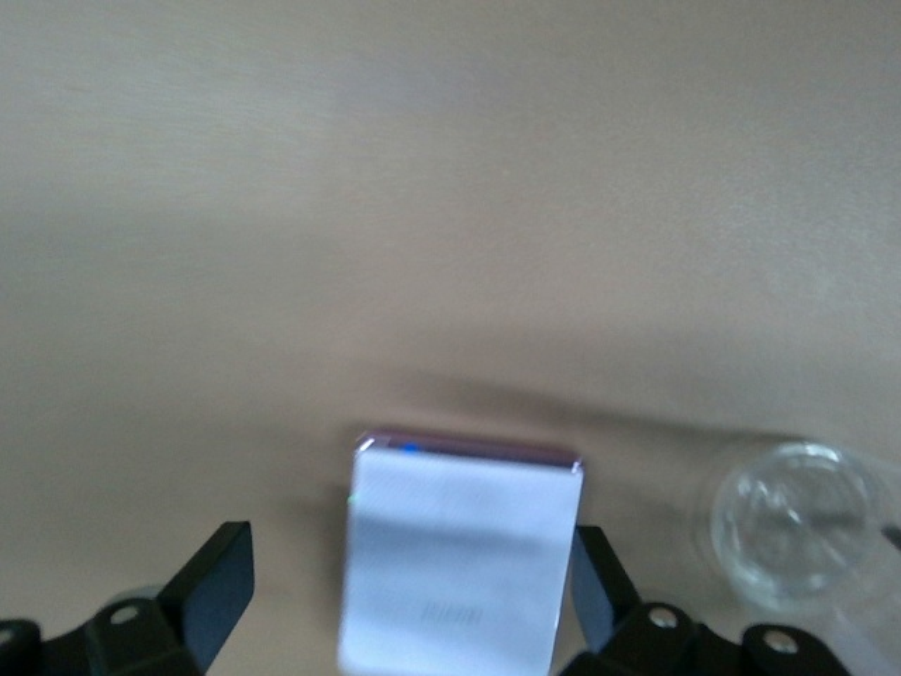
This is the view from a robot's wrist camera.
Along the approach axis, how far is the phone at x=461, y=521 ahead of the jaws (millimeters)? 19 millimeters along the approach axis.
